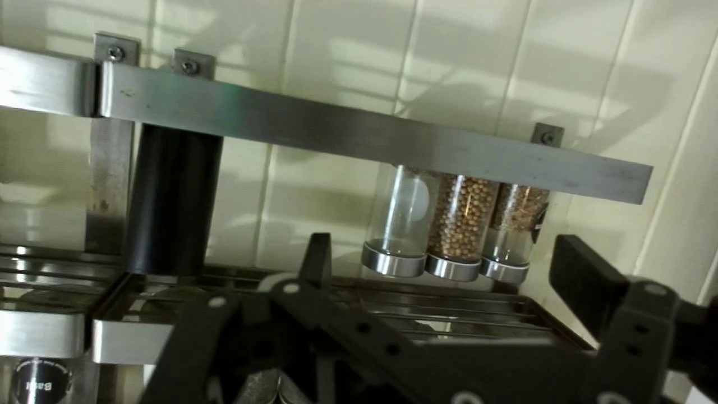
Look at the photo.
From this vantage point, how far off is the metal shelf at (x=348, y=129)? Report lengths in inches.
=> 8.3 inches
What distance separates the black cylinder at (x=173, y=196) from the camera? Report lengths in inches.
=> 8.0 inches
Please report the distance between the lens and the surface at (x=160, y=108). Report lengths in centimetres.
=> 19.2 centimetres
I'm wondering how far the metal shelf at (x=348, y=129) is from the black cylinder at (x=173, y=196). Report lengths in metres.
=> 0.093 metres
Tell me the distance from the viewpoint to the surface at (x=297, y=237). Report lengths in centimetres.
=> 30.7 centimetres
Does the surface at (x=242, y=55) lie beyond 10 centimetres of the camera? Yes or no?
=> Yes
